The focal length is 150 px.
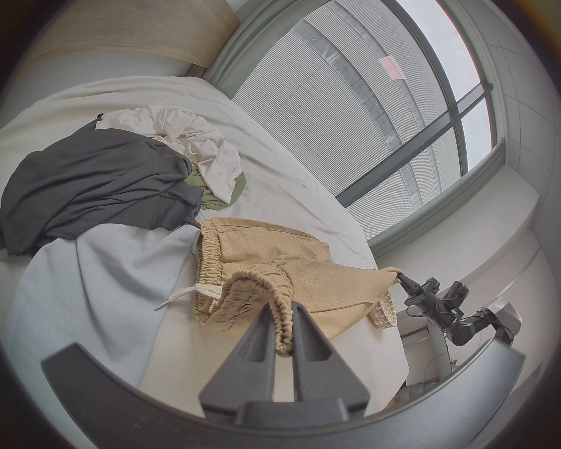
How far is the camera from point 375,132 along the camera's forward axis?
3.459ft

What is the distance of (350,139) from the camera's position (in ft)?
3.677

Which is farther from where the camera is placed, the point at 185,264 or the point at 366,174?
the point at 366,174

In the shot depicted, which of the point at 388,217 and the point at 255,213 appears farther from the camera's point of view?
the point at 388,217

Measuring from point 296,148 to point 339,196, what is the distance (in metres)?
0.665

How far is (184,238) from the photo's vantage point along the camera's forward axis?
0.570ft

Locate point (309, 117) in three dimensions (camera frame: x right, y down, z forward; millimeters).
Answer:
(228, -835, 1012)

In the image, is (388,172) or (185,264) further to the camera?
(388,172)

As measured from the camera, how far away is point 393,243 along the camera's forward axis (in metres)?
1.632

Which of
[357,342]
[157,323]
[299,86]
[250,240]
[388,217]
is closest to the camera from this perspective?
[157,323]

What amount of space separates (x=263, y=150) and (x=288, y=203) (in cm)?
29.2

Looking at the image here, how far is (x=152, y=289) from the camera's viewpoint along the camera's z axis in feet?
0.420

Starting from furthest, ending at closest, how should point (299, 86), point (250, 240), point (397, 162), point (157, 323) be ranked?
point (397, 162) > point (299, 86) > point (250, 240) > point (157, 323)

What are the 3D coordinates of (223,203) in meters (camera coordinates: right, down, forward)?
(-0.116, -0.044, 0.300)

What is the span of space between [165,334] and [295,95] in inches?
53.36

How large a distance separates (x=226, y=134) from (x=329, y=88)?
968 millimetres

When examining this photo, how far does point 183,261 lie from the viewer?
18.3 cm

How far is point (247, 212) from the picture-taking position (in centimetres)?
34.8

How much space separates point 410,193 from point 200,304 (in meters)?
1.957

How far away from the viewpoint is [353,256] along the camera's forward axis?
2.445 feet

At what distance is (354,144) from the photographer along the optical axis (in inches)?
45.16

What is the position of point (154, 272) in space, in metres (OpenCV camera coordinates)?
(-0.145, 0.056, 0.139)

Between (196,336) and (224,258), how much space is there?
0.108 meters
